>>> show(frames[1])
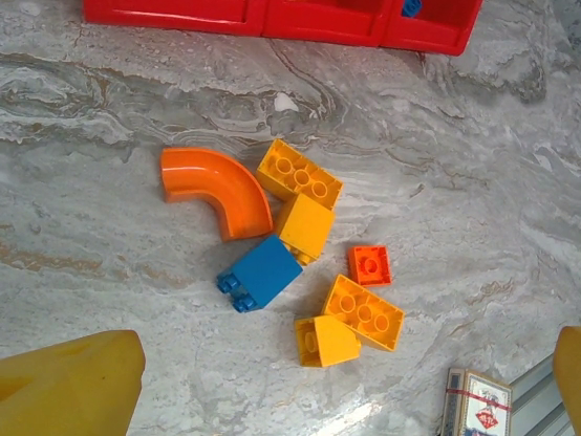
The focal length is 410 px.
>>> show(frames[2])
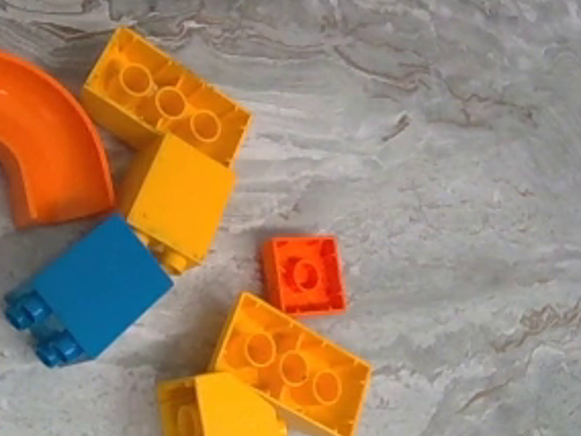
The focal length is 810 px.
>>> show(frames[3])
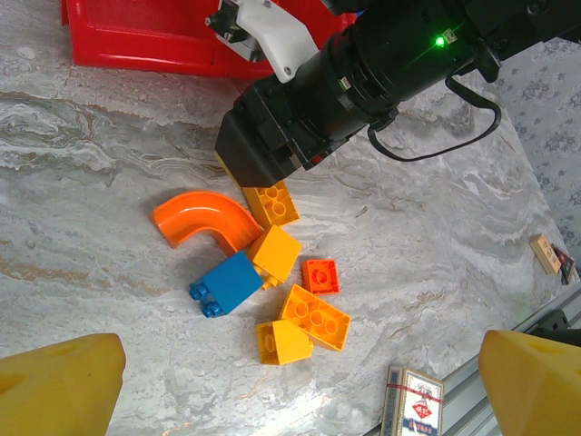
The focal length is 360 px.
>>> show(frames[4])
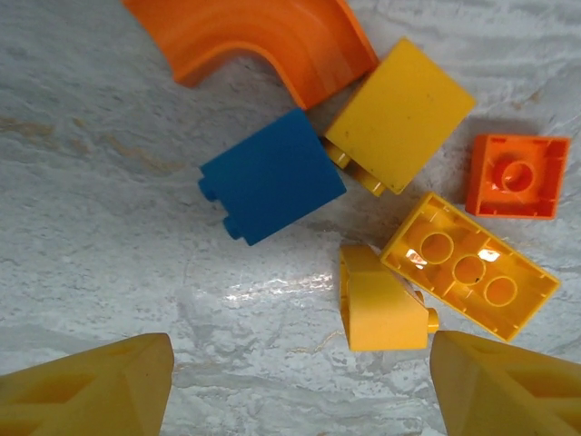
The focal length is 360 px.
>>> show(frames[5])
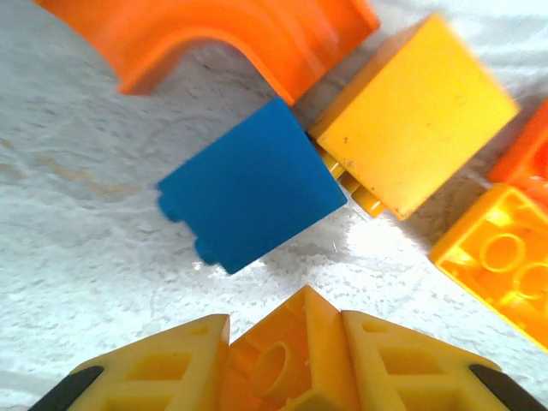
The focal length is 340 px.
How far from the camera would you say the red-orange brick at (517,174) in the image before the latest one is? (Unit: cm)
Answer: I'd estimate 14.0cm.
